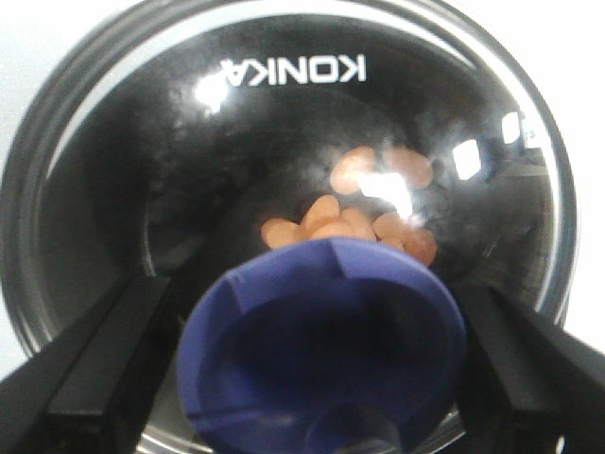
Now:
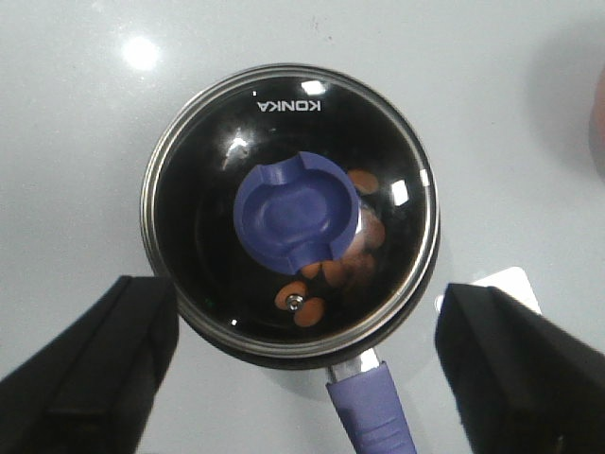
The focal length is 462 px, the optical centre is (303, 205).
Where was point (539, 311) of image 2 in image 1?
out of view
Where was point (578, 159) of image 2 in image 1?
out of view
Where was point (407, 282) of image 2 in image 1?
hidden
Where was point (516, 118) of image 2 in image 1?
out of view
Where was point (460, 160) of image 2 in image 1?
[568, 129]
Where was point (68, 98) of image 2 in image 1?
out of view
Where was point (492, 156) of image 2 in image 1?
out of view
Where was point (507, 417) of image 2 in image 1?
on the gripper
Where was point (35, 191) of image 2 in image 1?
out of view
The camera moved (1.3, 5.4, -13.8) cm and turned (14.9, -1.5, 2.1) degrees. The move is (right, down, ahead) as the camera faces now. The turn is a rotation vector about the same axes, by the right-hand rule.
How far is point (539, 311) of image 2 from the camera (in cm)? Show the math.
Match in image 1: out of view, so can't triangulate
Estimated depth ~ 36.2 cm
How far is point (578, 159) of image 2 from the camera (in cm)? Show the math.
Match in image 1: out of view, so can't triangulate
Estimated depth ~ 37.3 cm
